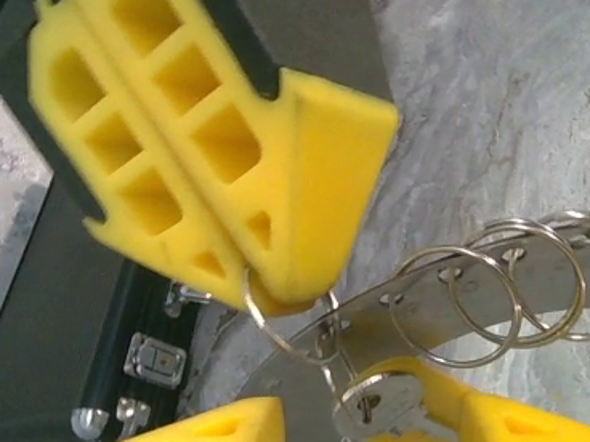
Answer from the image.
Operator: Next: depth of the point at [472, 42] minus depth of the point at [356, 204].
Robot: By about 10.9 inches.
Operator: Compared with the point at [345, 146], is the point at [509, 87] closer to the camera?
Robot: No
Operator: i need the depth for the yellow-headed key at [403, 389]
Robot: I'd estimate 4.4 inches.
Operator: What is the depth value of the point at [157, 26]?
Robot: Somewhere near 4.1 inches.
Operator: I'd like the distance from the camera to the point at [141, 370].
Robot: I'd say 16.1 inches.
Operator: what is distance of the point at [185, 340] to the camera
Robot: Close to 17.6 inches.
